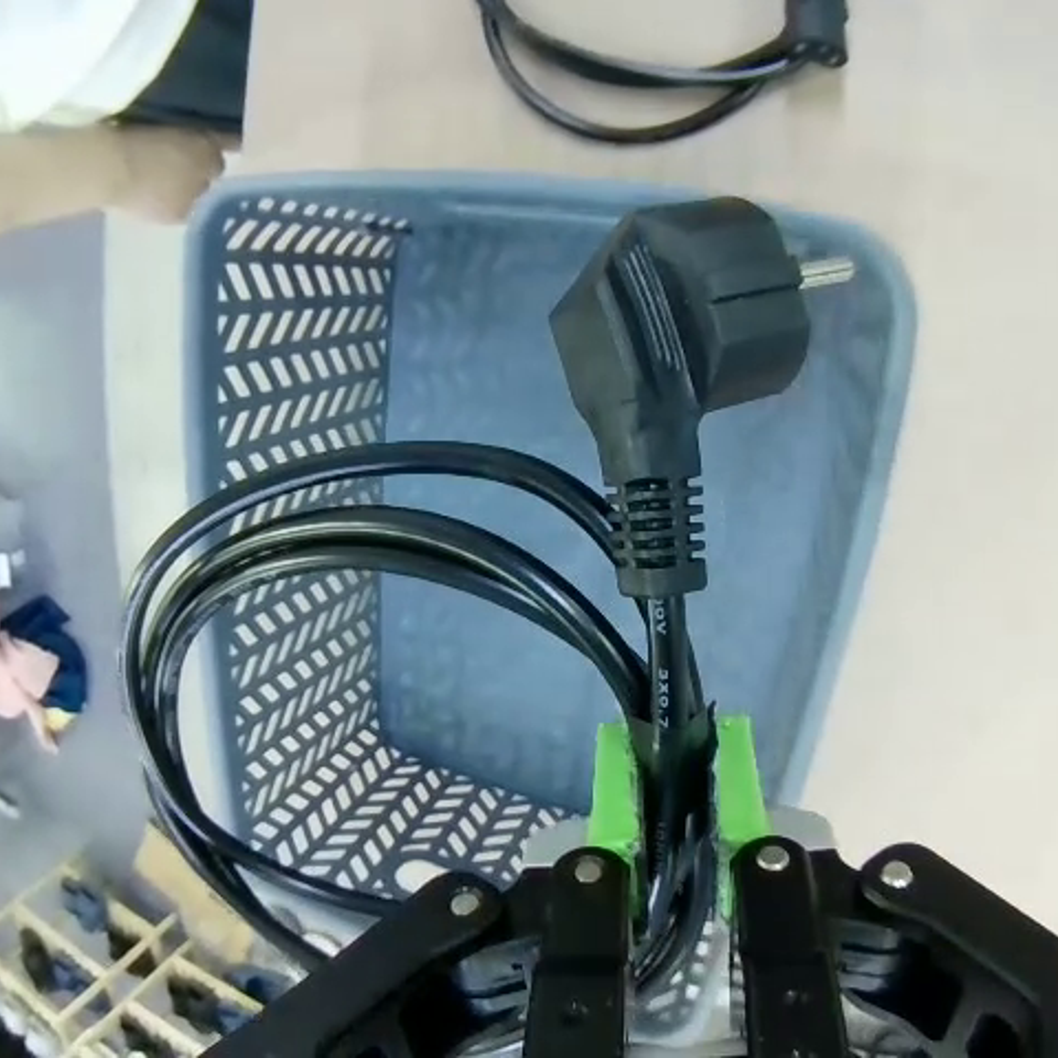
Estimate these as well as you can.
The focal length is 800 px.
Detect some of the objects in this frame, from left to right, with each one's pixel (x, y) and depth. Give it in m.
- dark blue cloth: [42, 622]; 2.088 m
- cardboard box: [208, 920]; 2.287 m
- blue plastic basket: [378, 735]; 0.435 m

